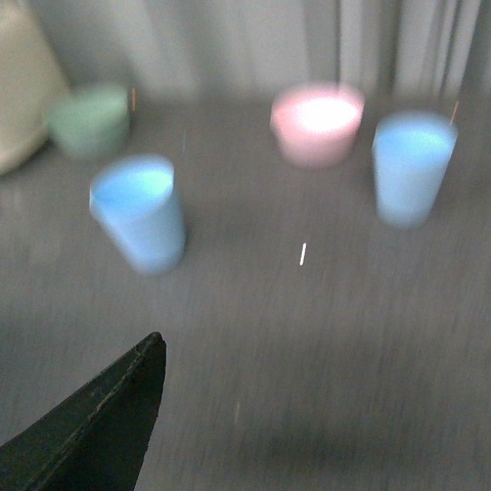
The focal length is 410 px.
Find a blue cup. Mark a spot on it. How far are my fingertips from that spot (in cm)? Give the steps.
Where the fingertips would meet: at (331, 342), depth ≈ 10.0 cm
Blue cup: at (413, 140), depth ≈ 40.9 cm
Ahead = object depth − fingertip depth = 40.9 − 10.0 = 30.9 cm
Right of the fingertips ≈ 10.8 cm
Down from the fingertips ≈ -13.3 cm
Total distance = √(ahead² + right² + down²) = √(30.9² + 10.8² + (-13.3)²) = 35.3 cm
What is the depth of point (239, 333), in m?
0.310
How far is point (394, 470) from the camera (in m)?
0.244
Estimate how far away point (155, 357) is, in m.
0.093
